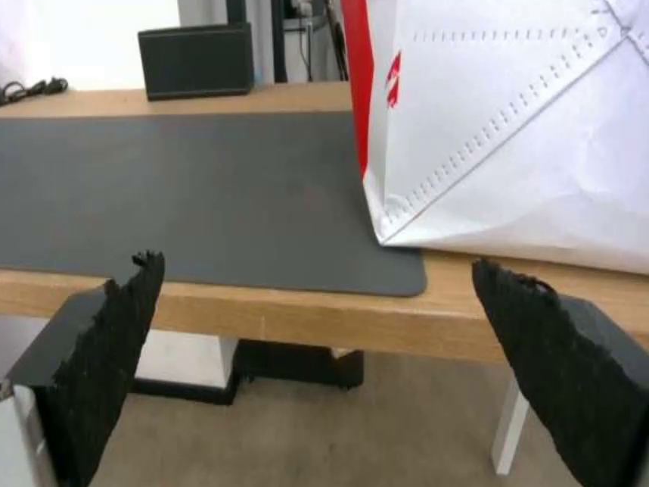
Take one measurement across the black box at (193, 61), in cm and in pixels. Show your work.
True size ≈ 21.0 cm
Edge pixels: (143, 66), (252, 57)
Size in pixels = √((252 − 143)² + (66 − 57)²) = 109 px
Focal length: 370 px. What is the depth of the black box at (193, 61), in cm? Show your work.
Distance = focal length × true size ÷ size in pixels = 370 × 21.0 ÷ 109 = 71.3 cm
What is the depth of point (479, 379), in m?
1.382
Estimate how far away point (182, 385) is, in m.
1.354
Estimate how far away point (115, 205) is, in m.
0.328
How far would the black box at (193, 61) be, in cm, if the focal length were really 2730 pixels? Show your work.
Distance = focal length × true size ÷ size in pixels = 2730 × 21.0 ÷ 109 = 526.0 cm
